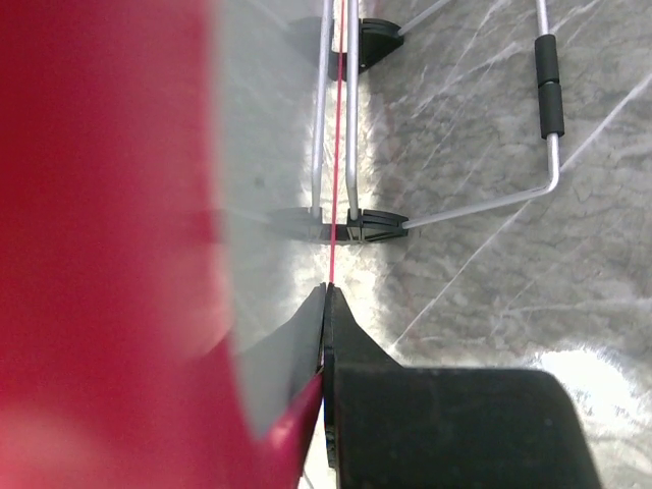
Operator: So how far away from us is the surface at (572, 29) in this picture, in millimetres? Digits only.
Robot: 201
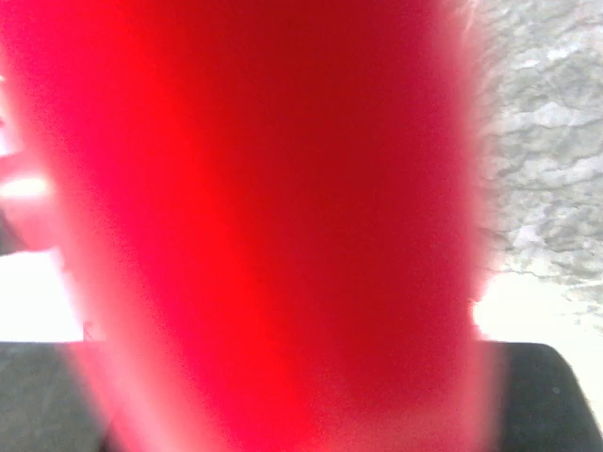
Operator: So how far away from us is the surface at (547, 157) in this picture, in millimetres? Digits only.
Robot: 169
